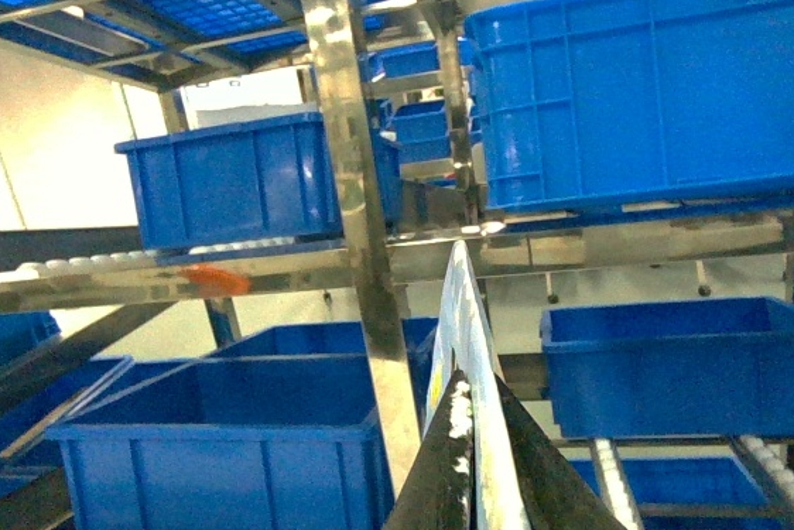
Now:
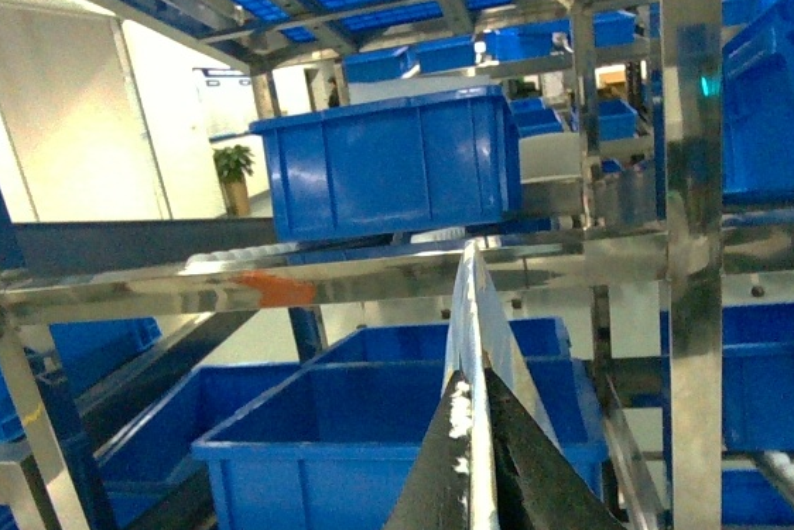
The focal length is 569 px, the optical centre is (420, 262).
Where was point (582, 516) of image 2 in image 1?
on the gripper
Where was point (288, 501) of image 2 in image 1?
[122, 476]
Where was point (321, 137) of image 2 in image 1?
[173, 157]
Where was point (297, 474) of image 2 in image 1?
[130, 452]
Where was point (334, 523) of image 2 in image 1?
[159, 496]
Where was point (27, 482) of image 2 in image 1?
out of view
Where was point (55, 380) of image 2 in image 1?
out of view
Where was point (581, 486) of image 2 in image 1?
on the gripper
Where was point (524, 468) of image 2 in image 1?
on the gripper
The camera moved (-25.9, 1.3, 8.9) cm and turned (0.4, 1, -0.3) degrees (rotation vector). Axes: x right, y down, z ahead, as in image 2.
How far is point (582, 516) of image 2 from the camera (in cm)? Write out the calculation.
Same point in image 1: it moves with the camera, so can't triangulate
Depth ≈ 6.5 cm
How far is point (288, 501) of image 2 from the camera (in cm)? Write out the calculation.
Same point in image 1: (122, 476)
Lens distortion: small
Corrected for the turn = (122, 476) rotated by (-0.4, -1, 0.3) degrees = (107, 481)
Parallax in x = 107 - 288 = -181 px
Pixels from centre = 107 - 420 = -313 px
Depth = (focal length · move right - pixels from centre · move ahead) / parallax = (569 · (-25.9) - (-313) · 8.9) / (-181) = (-14737.1 - (-2785.7)) / (-181) = -11951.4 / (-181) = 66.0 cm
